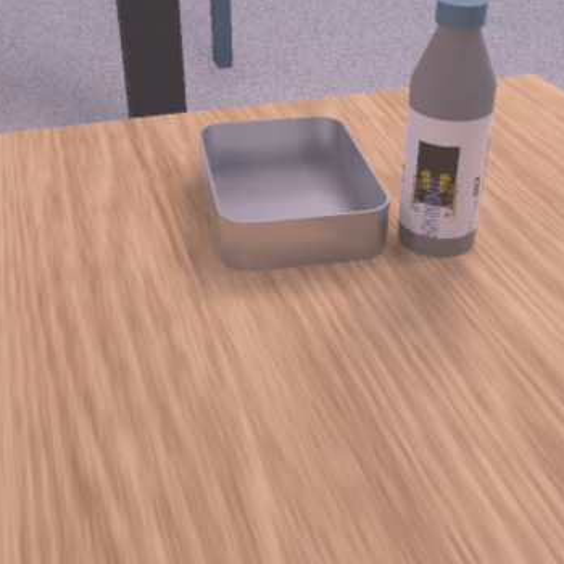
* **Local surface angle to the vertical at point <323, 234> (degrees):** 0
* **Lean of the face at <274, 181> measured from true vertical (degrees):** 90
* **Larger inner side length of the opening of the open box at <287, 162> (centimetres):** 15.3
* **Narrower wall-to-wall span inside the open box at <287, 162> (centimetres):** 10.9
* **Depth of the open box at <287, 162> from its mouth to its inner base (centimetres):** 3.4
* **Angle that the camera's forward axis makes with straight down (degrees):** 56
